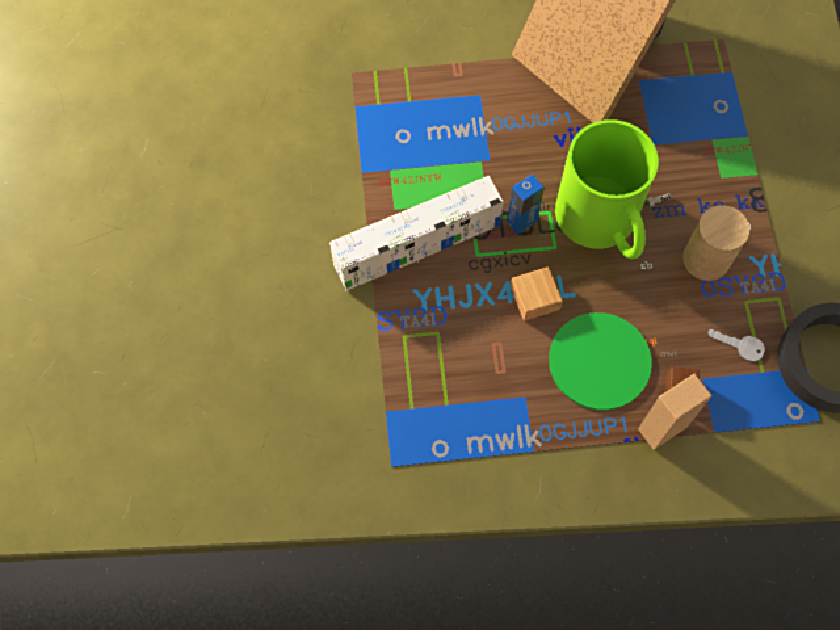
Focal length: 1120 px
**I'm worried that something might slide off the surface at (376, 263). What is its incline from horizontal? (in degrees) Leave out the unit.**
89

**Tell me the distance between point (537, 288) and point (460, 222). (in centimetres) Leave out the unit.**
9.5

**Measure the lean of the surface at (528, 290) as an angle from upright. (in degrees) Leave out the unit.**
90

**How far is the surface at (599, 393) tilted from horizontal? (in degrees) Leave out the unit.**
0

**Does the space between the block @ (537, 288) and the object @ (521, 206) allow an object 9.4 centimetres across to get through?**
no

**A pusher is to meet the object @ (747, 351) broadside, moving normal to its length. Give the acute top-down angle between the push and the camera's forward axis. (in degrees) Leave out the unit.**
25

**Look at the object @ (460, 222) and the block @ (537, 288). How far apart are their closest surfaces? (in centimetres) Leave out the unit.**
6.3

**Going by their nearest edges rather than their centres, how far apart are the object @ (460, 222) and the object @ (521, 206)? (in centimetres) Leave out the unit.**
0.8

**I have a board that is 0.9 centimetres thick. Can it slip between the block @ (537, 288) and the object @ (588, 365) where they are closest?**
yes

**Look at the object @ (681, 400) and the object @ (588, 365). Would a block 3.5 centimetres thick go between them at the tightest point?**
no

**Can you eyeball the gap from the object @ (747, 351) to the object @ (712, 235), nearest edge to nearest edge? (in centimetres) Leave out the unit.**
5.1

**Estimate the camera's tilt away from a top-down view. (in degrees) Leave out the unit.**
22

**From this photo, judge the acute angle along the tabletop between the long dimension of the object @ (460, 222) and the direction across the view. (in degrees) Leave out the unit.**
25

